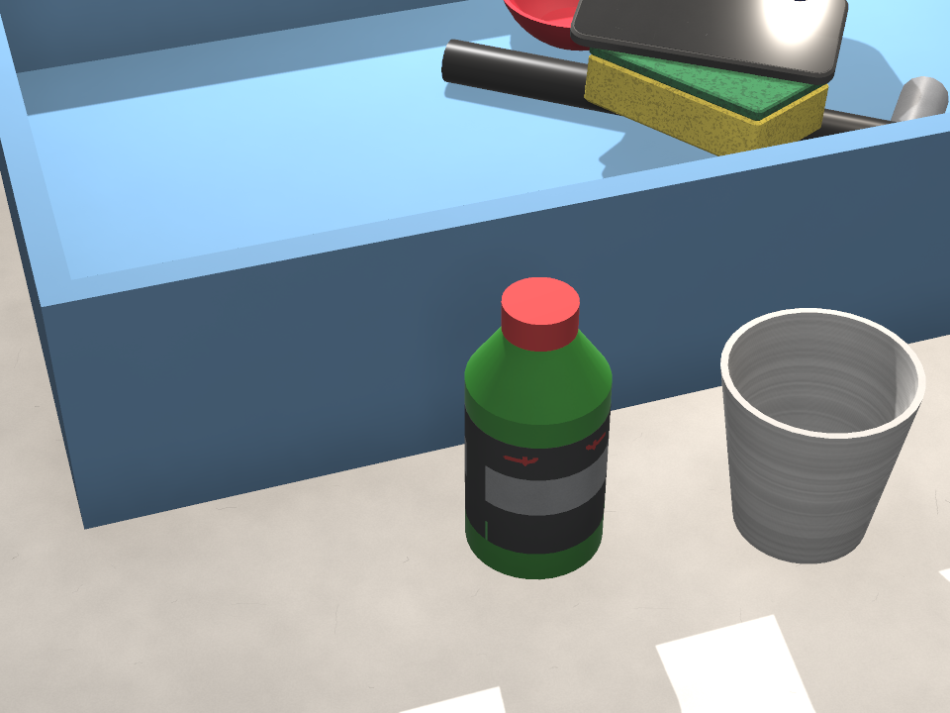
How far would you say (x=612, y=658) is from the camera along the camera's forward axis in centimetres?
70.9

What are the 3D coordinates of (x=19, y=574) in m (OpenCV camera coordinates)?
(-0.189, 0.091, 0.744)

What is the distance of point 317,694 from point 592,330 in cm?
20.5

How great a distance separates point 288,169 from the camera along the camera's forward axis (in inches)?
38.28

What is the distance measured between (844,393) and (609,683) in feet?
0.543

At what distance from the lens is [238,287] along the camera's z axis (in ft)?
2.339

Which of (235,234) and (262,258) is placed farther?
(235,234)

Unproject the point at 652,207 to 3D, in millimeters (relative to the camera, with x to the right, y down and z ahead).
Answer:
(75, -63, 757)

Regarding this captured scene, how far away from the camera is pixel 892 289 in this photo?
2.739ft

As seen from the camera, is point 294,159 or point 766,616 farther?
point 294,159

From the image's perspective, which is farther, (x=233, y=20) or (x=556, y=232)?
(x=233, y=20)

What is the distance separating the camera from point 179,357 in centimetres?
72.5

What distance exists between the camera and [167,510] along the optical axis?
0.773 m

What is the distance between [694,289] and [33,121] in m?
0.421

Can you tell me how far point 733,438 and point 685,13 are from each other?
317mm

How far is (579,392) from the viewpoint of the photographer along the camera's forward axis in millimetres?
691

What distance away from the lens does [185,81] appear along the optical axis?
1.044m

